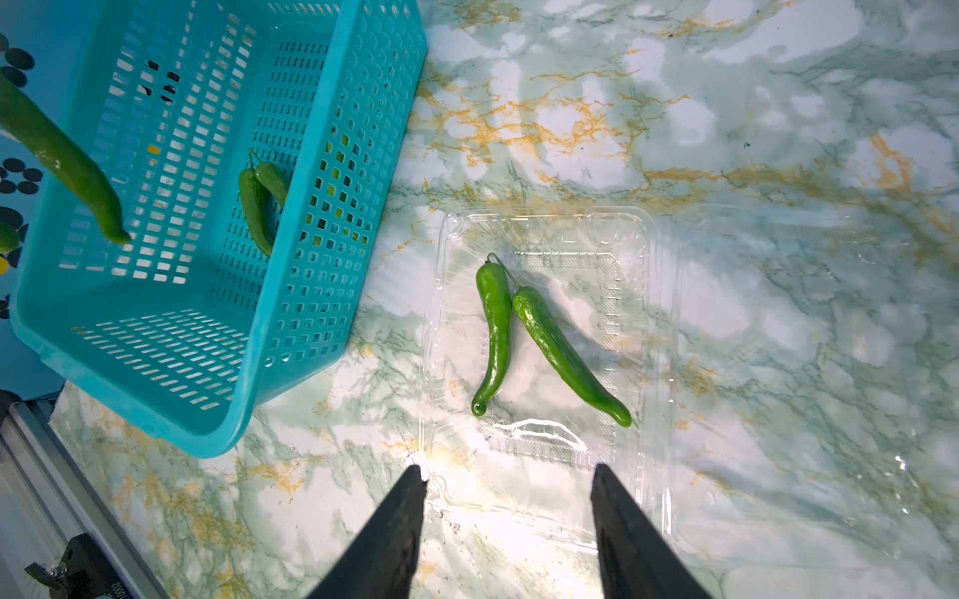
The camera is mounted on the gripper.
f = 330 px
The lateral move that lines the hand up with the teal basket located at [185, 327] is 27 cm to the left.
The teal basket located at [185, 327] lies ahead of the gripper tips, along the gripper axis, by 18 cm.
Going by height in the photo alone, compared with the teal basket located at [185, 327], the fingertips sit lower.
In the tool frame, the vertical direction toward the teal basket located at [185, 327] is down.
